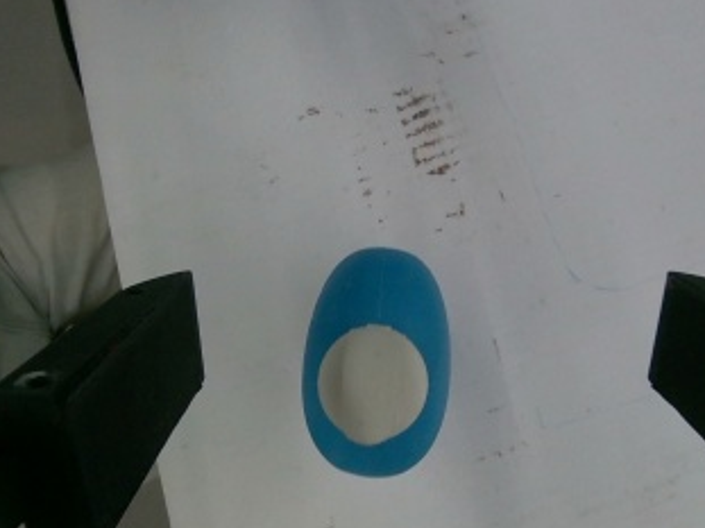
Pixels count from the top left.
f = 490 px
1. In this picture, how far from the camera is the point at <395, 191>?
About 35.0 centimetres
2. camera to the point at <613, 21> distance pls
About 35.9 centimetres
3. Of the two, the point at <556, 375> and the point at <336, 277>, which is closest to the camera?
The point at <336, 277>
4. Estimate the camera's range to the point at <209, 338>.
About 34.4 centimetres
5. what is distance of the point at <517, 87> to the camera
About 35.6 centimetres
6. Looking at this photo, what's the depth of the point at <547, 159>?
About 34.5 centimetres
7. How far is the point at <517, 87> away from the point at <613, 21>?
About 9.2 centimetres
